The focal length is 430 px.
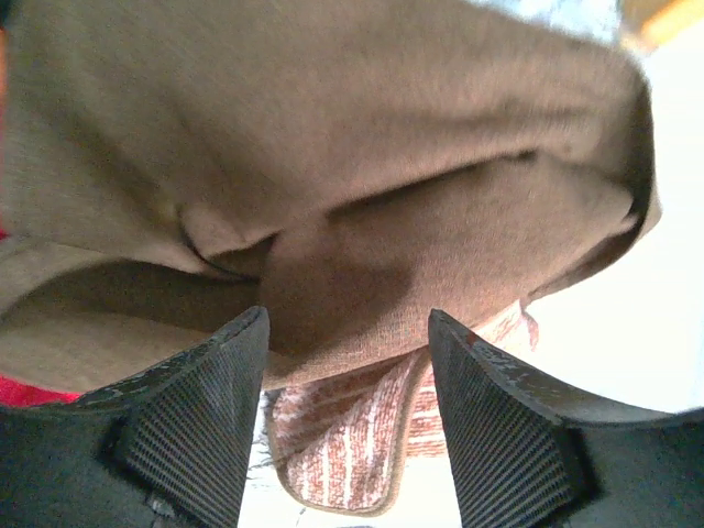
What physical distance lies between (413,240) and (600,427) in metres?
0.180

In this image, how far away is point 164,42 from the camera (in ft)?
0.687

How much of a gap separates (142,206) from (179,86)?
67 mm

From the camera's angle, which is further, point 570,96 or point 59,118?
point 570,96

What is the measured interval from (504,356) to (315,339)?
149 millimetres

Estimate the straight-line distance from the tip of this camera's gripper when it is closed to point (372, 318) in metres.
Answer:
0.067

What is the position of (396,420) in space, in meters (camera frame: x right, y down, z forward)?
(0.022, 0.077, 0.215)

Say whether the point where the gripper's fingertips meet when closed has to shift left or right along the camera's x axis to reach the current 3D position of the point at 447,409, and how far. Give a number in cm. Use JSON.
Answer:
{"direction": "right", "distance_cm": 3.4}

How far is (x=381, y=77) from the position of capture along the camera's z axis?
237 millimetres

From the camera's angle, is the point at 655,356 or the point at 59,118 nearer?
the point at 59,118

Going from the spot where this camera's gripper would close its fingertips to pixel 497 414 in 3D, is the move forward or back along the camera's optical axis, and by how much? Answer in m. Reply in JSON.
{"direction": "back", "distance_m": 0.067}

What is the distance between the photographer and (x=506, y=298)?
0.724 ft

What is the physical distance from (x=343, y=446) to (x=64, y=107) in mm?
222

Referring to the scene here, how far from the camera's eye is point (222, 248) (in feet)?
0.847

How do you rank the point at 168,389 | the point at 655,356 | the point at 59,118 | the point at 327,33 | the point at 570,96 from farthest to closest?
the point at 655,356 > the point at 570,96 > the point at 327,33 > the point at 59,118 > the point at 168,389

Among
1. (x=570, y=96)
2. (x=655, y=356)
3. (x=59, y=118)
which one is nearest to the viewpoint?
(x=59, y=118)

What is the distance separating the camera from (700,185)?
0.337 m

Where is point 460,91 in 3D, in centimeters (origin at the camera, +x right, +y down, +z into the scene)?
(6.1, -9.7, 23.9)

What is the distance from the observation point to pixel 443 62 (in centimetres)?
23.9

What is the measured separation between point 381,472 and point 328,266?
0.112 metres

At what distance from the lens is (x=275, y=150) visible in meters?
0.224

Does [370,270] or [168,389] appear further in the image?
[370,270]

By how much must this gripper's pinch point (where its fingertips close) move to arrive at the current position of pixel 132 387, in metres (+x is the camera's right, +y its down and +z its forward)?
(-0.035, 0.005, -0.070)

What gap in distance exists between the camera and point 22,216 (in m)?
0.199

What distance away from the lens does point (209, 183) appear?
24.4 centimetres

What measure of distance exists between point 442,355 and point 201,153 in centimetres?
17.5

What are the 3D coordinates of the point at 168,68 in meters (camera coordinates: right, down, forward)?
(-0.091, -0.098, 0.213)
